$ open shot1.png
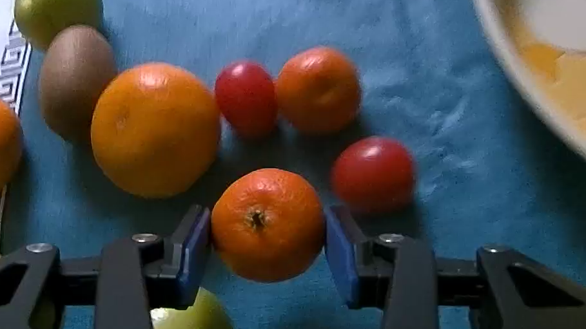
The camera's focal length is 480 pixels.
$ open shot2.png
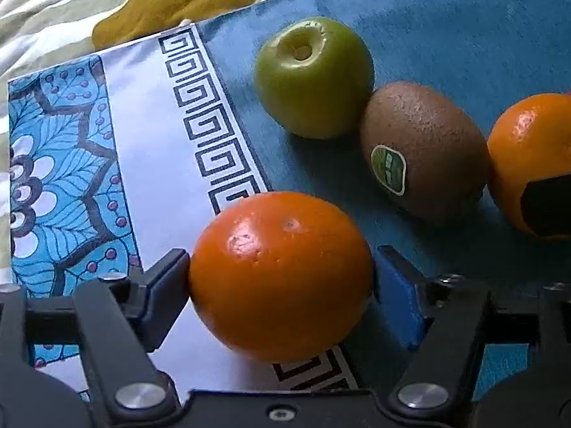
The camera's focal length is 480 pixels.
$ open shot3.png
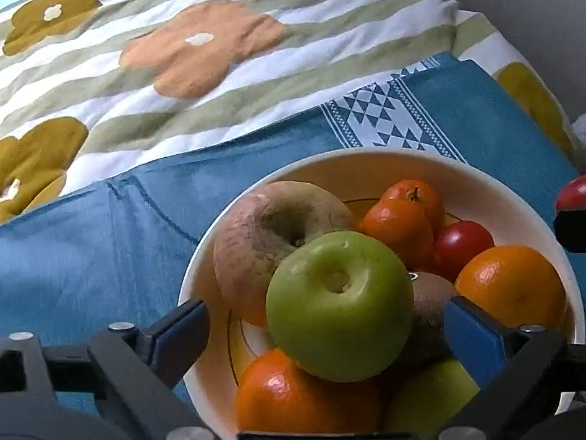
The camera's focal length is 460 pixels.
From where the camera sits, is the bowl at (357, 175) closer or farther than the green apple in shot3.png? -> farther
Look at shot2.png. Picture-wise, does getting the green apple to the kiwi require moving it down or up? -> down
